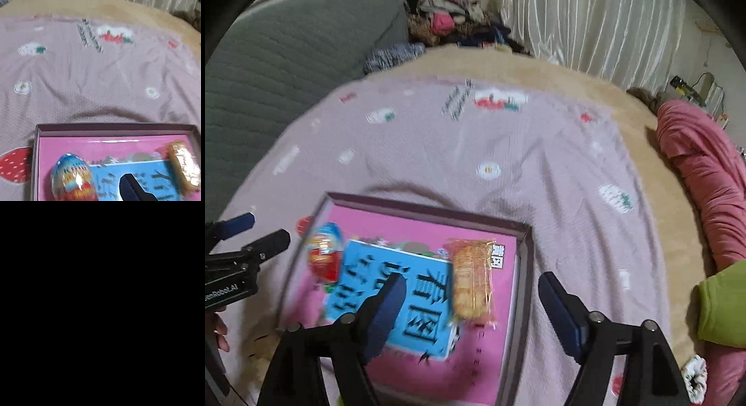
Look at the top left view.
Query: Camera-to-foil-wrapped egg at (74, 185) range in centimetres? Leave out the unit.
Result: 17.0
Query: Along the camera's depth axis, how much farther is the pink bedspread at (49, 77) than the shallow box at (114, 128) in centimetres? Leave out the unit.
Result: 6.4
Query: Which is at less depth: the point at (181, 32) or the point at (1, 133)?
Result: point at (1, 133)
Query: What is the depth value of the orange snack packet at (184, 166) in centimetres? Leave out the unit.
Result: 24.4
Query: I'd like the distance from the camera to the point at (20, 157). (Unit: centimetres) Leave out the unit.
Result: 21.7
